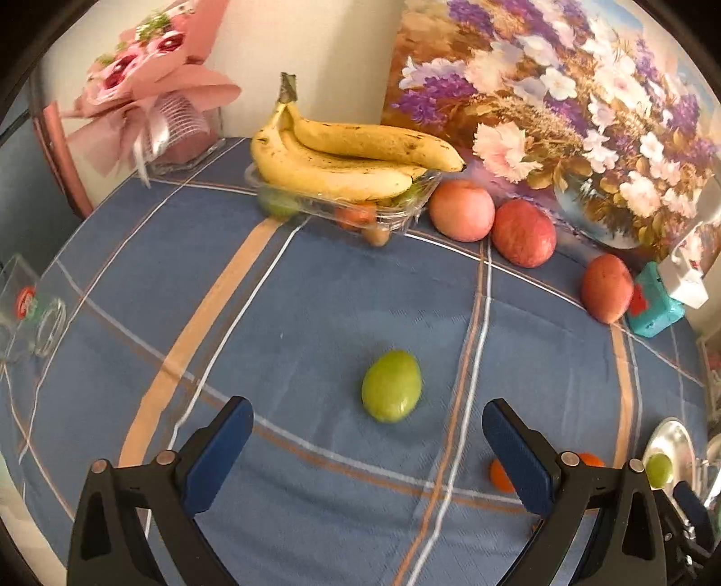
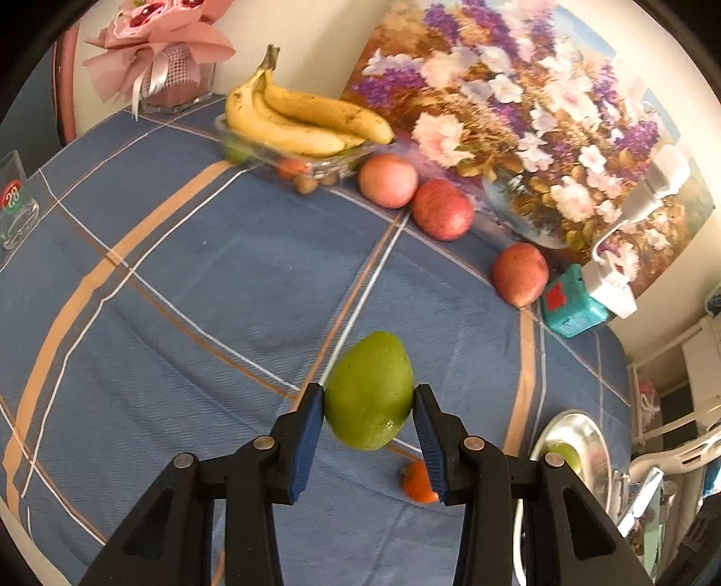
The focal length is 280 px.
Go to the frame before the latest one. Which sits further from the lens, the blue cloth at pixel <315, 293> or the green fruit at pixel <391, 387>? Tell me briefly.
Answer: Farther: the blue cloth
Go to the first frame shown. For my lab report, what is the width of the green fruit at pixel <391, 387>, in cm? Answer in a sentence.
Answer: My estimate is 4.9 cm.
